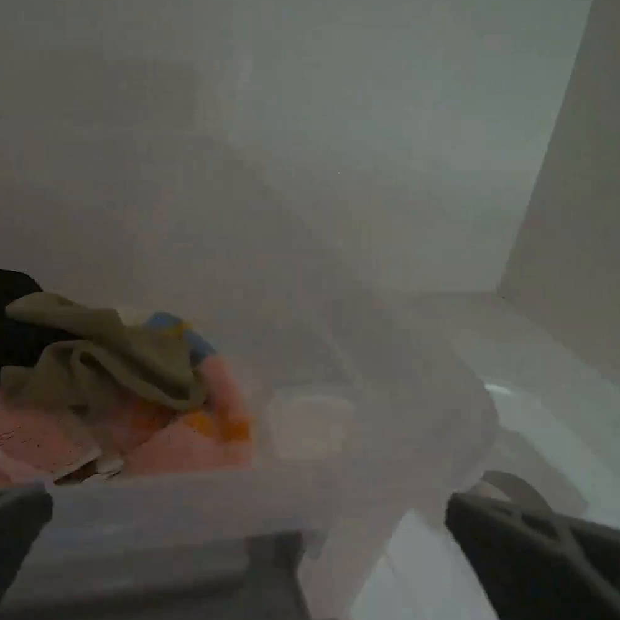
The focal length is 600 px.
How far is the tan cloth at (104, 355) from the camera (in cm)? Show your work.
Actual size ≈ 6.9 cm
Opposite edges: (99, 411), (110, 309)
Apparent size = √((110 - 99)² + (411 - 309)²) = 103 px
Distance = focal length × actual size / apparent size = 600 × 6.9 / 103 = 40.2 cm
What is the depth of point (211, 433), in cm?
39.2
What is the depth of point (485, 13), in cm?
65.8
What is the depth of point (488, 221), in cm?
81.3
